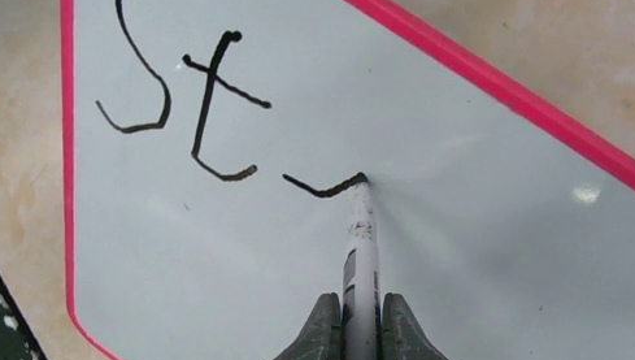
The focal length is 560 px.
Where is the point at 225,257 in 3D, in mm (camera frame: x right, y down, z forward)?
(-40, 35, 254)

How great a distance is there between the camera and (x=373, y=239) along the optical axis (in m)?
0.164

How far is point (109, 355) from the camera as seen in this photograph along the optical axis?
0.367 metres

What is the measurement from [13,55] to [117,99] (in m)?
0.258

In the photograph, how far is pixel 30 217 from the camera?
0.424 m

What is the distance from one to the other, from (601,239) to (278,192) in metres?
0.116

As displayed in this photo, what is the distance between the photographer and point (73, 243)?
1.030 ft

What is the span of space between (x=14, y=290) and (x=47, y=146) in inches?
4.13

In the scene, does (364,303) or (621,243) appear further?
(621,243)

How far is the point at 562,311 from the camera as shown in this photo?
0.174 meters

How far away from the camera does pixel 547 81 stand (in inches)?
15.07

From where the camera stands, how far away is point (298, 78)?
0.186m

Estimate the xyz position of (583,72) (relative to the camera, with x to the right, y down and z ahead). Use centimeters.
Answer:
(18.7, -7.6, 38.0)

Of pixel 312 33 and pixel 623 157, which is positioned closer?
pixel 623 157

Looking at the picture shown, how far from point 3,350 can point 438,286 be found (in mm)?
347

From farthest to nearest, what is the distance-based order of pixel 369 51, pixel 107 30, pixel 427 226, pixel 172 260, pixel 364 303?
pixel 172 260, pixel 107 30, pixel 427 226, pixel 369 51, pixel 364 303

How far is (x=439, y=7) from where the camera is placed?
1.323ft

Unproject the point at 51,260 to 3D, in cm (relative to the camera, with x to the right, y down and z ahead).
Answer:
(-18.7, 5.8, 41.7)

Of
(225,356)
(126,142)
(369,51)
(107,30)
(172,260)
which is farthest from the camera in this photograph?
(225,356)

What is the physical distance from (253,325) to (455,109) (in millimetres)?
156

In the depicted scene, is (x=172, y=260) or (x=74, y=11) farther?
(x=172, y=260)

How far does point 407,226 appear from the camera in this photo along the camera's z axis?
192mm

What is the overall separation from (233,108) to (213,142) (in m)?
0.020
